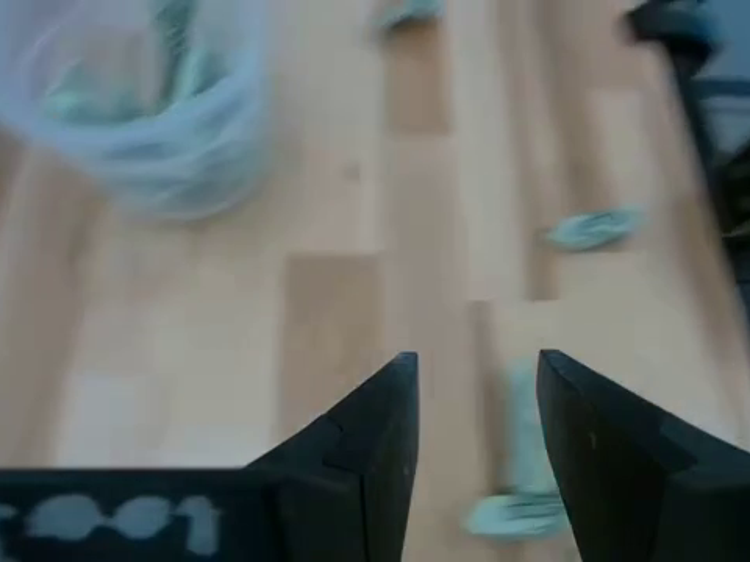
[request] How far from the tips of my gripper is the sachet at pixel (521,459)? Reply in plain English.
[reply] Straight-line range from the fingertips to the sachet at pixel (521,459): 0.131 metres.
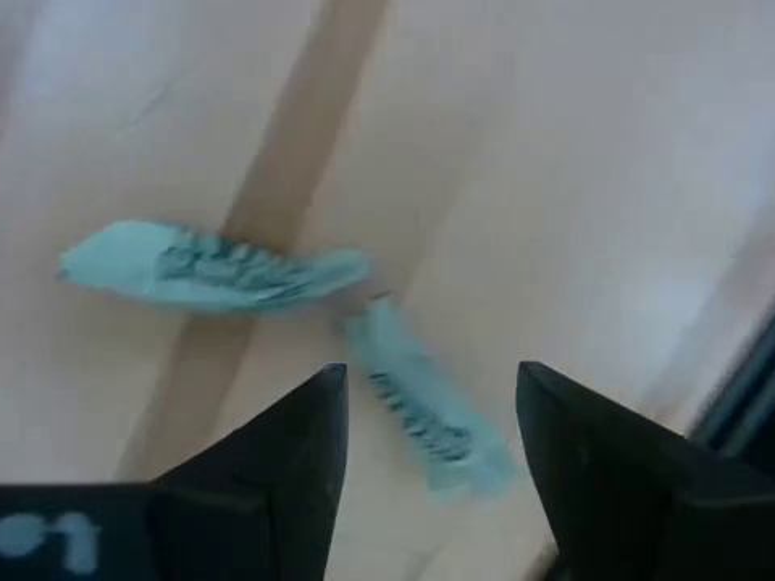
[request] How far from the tips of my gripper is the pale green Stevia sachet at pixel (425,413)? Reply in plain English.
[reply] Straight-line range from the fingertips to the pale green Stevia sachet at pixel (425,413): 0.025 metres.
